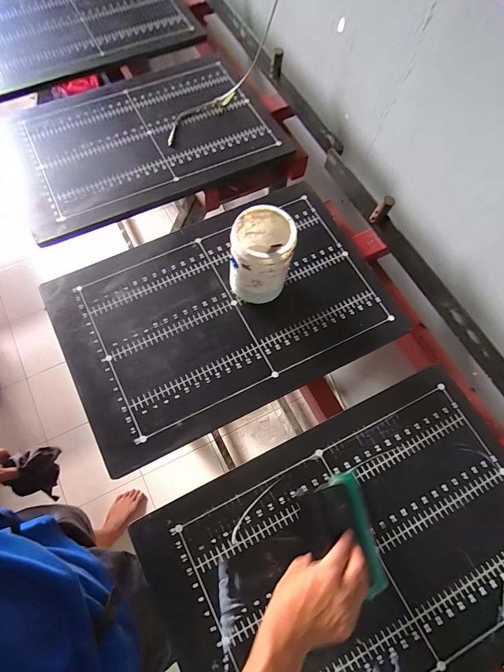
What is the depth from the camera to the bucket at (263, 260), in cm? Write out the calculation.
Edge pixels: (263, 204), (263, 304)
Real size parallel to the image plane ≈ 17.1 cm
Size in the image = 304 - 204 = 100 px
Focal length ≈ 330 px
Distance = focal length · real size / size in the image = 330 · 17.1 / 100 = 56.4 cm
